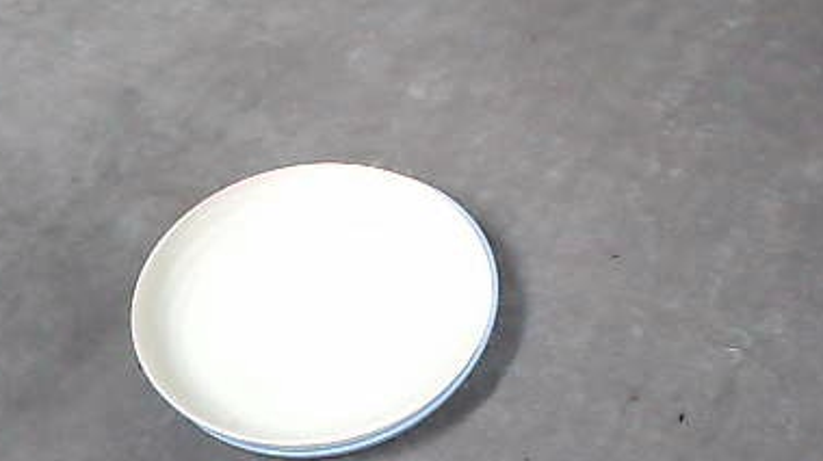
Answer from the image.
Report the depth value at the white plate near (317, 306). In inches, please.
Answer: 22.3
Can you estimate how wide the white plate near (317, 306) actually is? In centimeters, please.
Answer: 20.9
